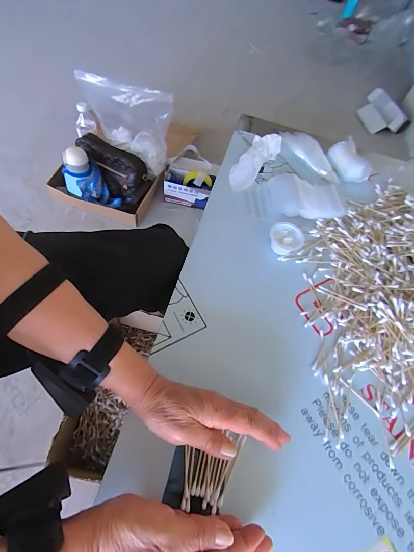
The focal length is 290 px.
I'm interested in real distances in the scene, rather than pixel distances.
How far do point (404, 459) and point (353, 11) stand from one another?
281.4cm

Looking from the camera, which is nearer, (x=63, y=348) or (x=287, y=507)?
(x=63, y=348)

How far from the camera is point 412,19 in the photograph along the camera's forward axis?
1.823m

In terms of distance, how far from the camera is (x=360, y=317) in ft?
1.357

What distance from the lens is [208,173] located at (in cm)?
104.8

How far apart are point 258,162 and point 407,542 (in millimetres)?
556

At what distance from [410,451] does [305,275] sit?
0.831 ft

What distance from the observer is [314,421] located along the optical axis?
0.355 m

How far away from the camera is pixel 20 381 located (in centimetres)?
71.8

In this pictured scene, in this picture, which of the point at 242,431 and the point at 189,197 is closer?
the point at 242,431

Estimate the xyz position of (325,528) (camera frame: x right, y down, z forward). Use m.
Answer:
(0.125, 0.265, 0.304)

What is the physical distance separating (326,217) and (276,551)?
1.481 feet

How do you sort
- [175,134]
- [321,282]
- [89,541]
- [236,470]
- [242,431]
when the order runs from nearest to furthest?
[89,541], [242,431], [236,470], [321,282], [175,134]

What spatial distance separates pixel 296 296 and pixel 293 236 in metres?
0.095

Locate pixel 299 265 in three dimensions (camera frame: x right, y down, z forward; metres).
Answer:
(0.147, -0.017, 0.462)

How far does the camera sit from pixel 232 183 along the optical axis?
0.528 meters

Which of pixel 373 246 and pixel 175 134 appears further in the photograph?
pixel 175 134

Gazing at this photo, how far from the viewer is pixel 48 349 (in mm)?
271

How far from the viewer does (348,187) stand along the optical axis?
56.6 cm

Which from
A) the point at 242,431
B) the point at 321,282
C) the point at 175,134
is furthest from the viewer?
the point at 175,134

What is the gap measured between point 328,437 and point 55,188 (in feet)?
3.304

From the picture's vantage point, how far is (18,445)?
674mm

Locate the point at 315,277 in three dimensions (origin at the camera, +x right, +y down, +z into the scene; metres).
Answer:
(0.171, 0.002, 0.453)
